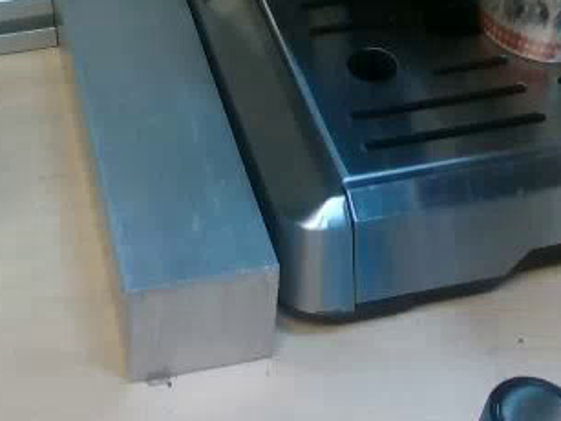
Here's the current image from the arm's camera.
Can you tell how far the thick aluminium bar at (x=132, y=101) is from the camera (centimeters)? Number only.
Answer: 39.5
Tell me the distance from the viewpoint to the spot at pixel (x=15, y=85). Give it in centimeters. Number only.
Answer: 47.8
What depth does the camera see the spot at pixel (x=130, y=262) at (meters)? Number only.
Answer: 0.346
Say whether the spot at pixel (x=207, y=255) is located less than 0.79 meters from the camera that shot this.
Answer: Yes.
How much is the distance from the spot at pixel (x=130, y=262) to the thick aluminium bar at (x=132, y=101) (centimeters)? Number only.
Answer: 7.4
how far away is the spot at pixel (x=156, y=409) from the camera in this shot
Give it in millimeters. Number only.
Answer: 372
